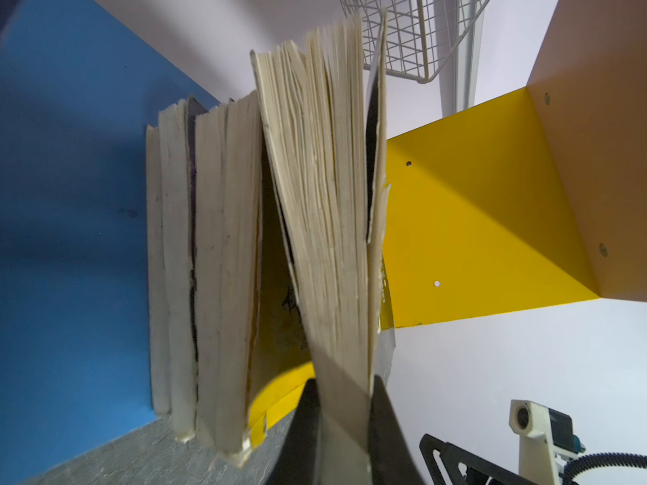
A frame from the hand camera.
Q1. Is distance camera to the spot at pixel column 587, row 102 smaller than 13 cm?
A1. Nope.

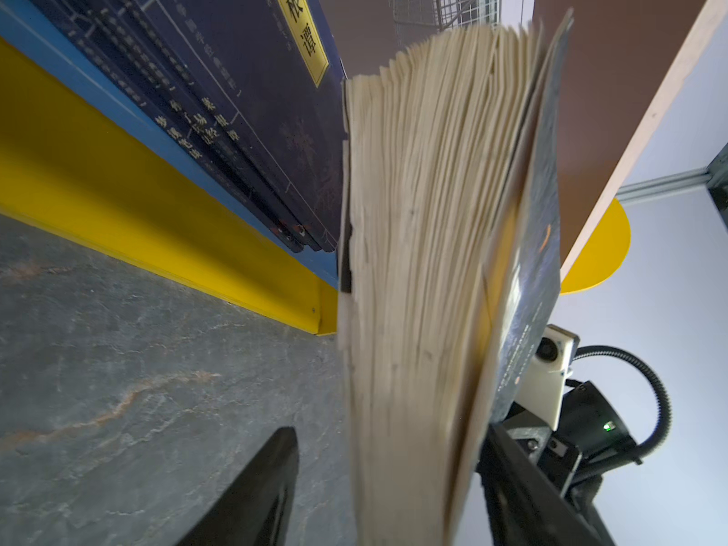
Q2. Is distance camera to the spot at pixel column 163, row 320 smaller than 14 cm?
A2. Nope.

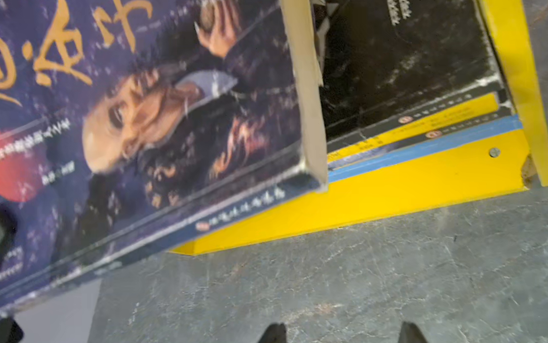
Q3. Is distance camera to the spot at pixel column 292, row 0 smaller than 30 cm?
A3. Yep.

